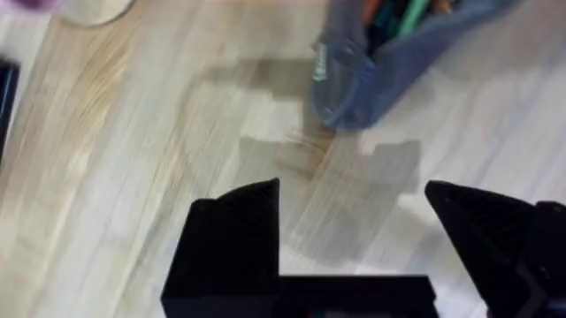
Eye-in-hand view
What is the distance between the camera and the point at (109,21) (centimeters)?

32.5

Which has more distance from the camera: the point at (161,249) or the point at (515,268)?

point at (161,249)

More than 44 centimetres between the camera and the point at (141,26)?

no

